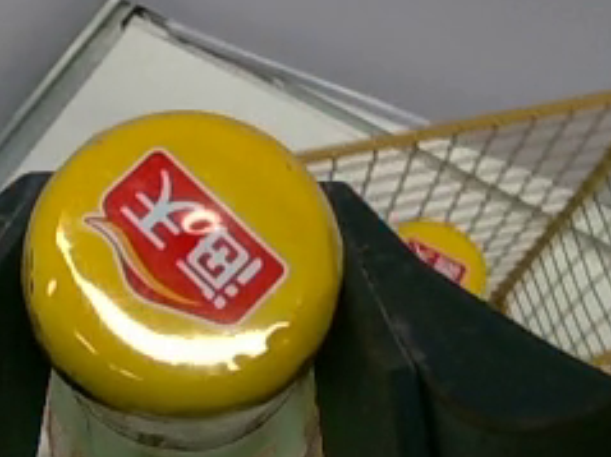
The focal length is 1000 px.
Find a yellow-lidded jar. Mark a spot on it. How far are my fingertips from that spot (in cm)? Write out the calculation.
Where the fingertips would meet: at (187, 199), depth ≈ 14.9 cm
Yellow-lidded jar: at (180, 241), depth ≈ 10.2 cm
Forward = object depth - fingertip depth = 10.2 - 14.9 = -4.7 cm
Right of the fingertips ≈ 0.1 cm
Down from the fingertips ≈ -0.1 cm
Straight-line distance = sqrt(forward^2 + right^2 + down^2) = sqrt((-4.7)^2 + 0.1^2 + (-0.1)^2) = 4.7 cm
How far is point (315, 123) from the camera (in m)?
0.59
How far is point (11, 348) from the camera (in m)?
0.11
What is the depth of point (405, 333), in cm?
8.7
